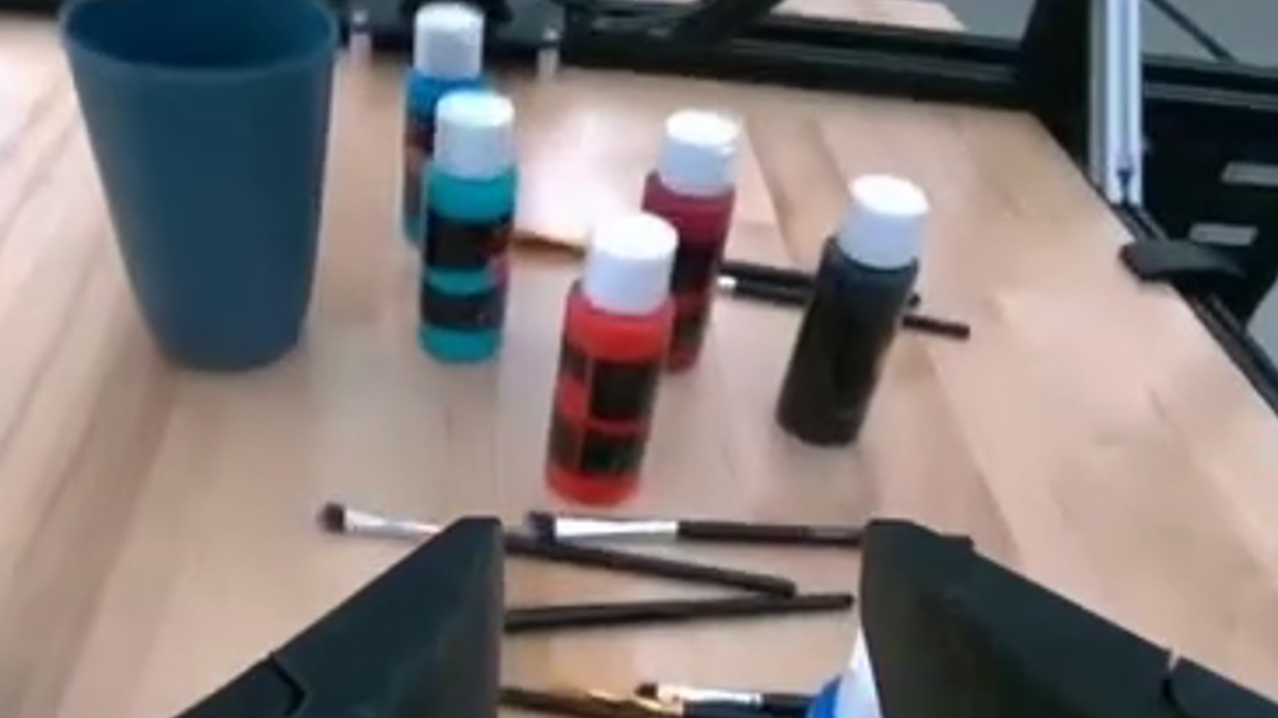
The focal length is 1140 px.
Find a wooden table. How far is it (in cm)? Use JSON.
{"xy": [57, 443], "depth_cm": 37.5}
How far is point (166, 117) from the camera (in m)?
0.33
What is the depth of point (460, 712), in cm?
8.6
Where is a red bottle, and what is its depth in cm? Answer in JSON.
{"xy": [607, 369], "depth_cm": 34.5}
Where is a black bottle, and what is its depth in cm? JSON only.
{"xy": [849, 313], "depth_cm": 38.7}
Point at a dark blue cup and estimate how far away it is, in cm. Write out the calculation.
Location: (204, 159)
Edges: (99, 173), (323, 173)
Apparent size = 323 - 99 = 224 px
Real size ≈ 7.0 cm
Distance from the camera = focal length × real size / apparent size = 1140 × 7.0 / 224 = 35.6 cm
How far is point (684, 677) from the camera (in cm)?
33.0
